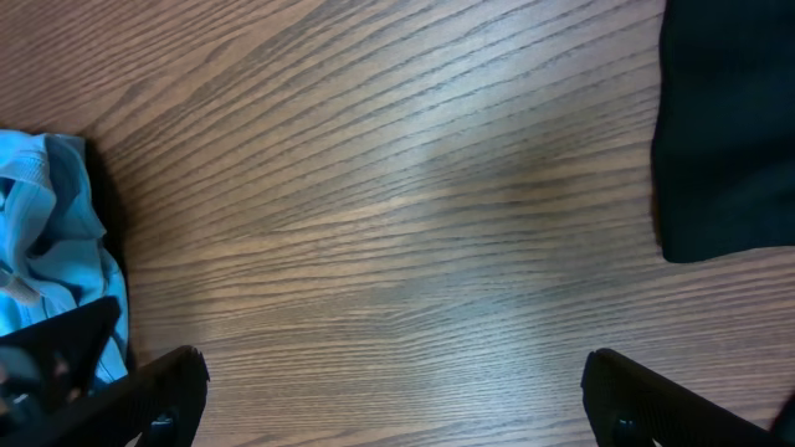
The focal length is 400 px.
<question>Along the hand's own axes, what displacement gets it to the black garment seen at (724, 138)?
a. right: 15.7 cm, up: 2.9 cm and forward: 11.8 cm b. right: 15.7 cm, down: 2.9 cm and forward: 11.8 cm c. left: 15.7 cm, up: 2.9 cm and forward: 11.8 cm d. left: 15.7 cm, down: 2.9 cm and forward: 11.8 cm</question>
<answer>a</answer>
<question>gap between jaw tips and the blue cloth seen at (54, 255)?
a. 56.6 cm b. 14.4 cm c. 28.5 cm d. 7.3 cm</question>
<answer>c</answer>
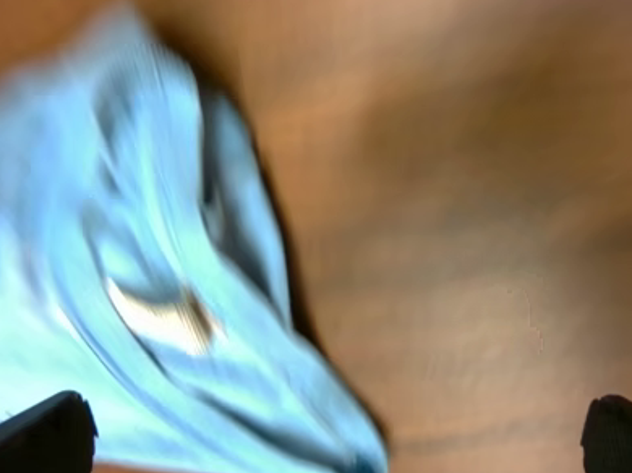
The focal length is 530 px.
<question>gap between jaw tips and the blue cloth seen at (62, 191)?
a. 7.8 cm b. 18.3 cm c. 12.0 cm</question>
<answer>b</answer>
